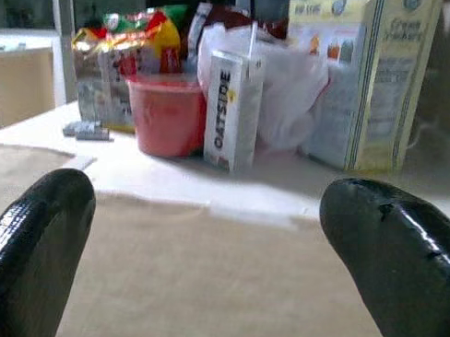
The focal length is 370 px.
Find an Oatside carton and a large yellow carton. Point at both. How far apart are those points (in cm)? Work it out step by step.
Oatside carton: pixel (230, 110), depth ≈ 36.2 cm
Large yellow carton: pixel (365, 59), depth ≈ 34.5 cm
Difference across the image ≈ 13.4 cm
Depth difference = 36.2 − 34.5 = 1.7 cm
Distance = √(difference across the image² + depth difference²) = √(13.4² + 1.7²) = 13.5 cm
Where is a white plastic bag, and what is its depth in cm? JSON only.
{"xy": [288, 88], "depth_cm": 36.5}
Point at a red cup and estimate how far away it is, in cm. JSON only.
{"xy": [167, 115], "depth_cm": 40.4}
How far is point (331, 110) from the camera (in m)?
0.38
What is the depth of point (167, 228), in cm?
27.6
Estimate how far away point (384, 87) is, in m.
0.36
